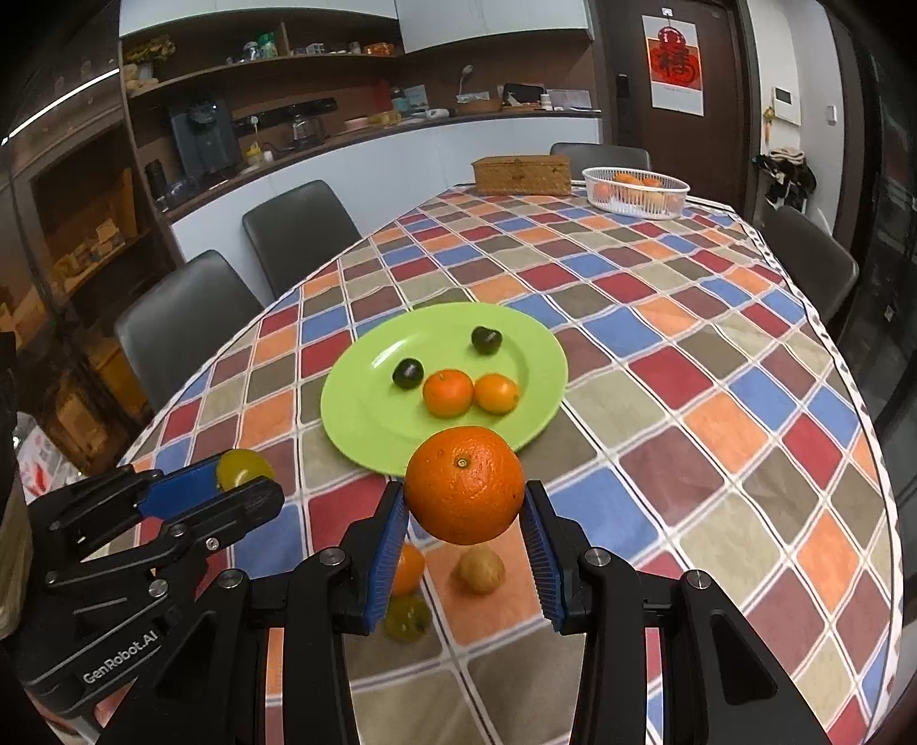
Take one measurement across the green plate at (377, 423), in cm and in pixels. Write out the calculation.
Actual size: about 21.8 cm
Edge pixels: (321, 412), (565, 357)
Size in pixels = sqrt((565 - 321)^2 + (412 - 357)^2) = 250 px
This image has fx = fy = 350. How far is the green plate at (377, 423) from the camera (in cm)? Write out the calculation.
Depth = focal length * actual size / size in pixels = 350 * 21.8 / 250 = 30.5 cm
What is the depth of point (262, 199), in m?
0.870
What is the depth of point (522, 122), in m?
1.422
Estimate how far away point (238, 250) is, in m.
0.850
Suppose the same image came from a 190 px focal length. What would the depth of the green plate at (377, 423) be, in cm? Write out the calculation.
Depth = focal length * actual size / size in pixels = 190 * 21.8 / 250 = 16.6 cm
